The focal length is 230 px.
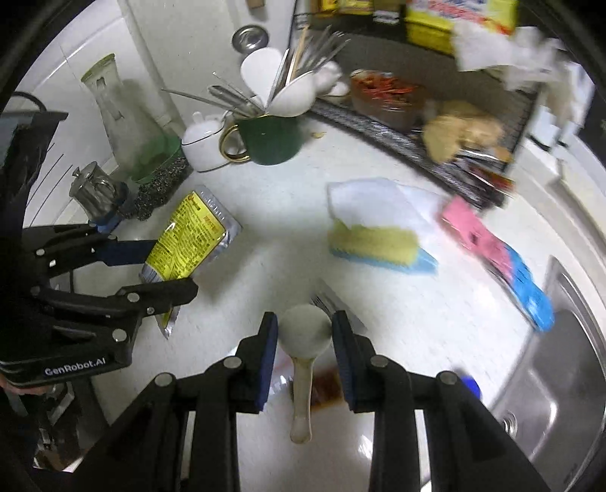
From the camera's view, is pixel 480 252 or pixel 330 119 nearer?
pixel 480 252

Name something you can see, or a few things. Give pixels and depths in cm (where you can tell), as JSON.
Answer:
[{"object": "cream plastic spoon", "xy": [303, 341], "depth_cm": 12.4}, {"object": "barcoded wrapper", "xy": [326, 301], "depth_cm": 21.7}, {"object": "green mug", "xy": [271, 142], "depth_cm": 28.7}, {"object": "black wire rack", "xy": [413, 125]}, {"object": "speckled white desk", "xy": [273, 265], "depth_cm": 24.4}, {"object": "sachet", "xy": [191, 237], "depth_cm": 13.7}]

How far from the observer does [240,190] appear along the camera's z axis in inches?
12.06

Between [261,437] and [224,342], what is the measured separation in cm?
10.2

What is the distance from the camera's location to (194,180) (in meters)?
0.337

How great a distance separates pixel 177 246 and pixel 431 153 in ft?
0.899

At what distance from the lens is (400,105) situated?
255mm

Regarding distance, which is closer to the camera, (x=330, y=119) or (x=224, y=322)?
(x=224, y=322)

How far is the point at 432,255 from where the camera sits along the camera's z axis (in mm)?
222

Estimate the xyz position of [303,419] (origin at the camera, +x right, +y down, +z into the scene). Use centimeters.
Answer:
(-0.1, 9.8, 11.6)

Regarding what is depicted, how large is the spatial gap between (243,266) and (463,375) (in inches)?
10.09

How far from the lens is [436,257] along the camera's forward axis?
0.220m

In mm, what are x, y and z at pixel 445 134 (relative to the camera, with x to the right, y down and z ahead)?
(160, -141, 199)

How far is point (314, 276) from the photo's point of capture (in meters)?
0.231

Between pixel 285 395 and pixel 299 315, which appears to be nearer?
pixel 299 315

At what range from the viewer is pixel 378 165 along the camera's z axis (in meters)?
0.292

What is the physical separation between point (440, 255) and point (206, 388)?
243 millimetres

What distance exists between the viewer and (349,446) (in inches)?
5.94
